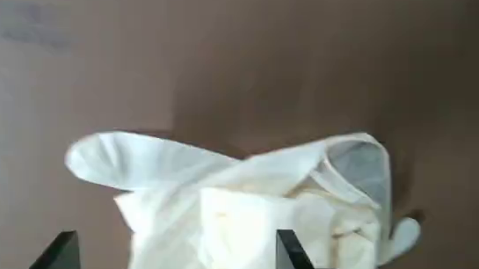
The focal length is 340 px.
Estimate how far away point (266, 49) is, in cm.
16.4
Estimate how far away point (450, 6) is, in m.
0.16
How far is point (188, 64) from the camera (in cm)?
16.5
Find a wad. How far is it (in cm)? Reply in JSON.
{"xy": [250, 210], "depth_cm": 17.0}
